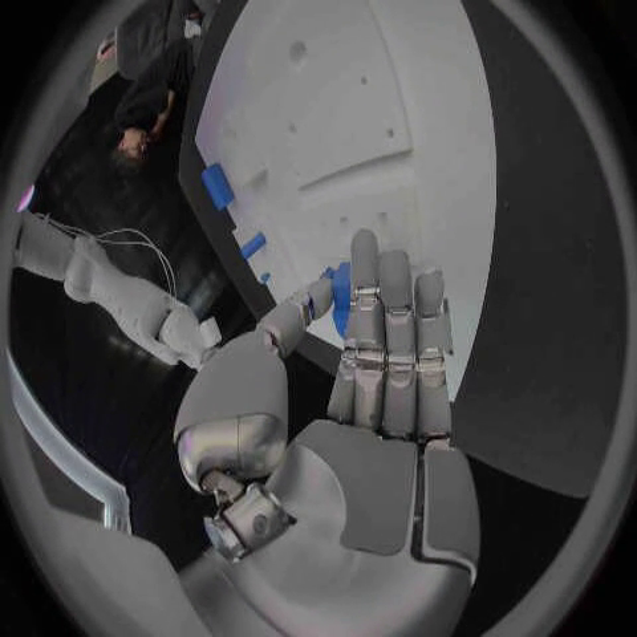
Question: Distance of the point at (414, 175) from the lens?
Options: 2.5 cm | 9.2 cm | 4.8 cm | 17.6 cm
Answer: 9.2 cm

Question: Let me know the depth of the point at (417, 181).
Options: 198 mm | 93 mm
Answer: 93 mm

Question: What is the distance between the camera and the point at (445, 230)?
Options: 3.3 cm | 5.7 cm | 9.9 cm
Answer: 9.9 cm

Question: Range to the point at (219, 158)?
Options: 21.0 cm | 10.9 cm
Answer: 21.0 cm

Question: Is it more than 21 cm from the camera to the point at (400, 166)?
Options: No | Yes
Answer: No

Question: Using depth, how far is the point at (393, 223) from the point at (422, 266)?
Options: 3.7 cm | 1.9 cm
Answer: 3.7 cm

